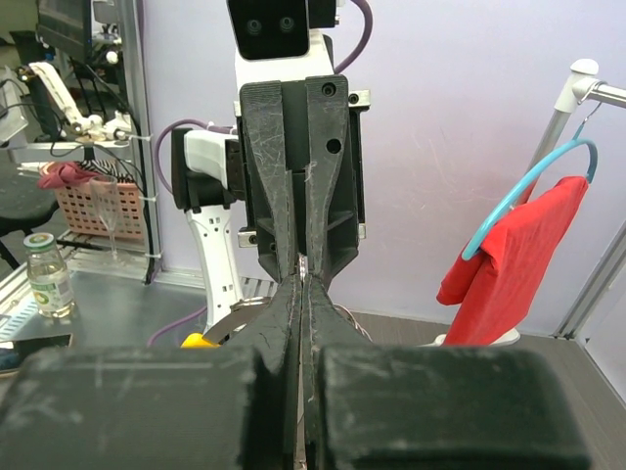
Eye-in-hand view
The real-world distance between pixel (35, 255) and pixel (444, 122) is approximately 31in.
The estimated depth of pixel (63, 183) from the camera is 35in.
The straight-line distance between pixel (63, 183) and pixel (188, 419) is 41in.
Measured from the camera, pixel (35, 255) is 27in away.
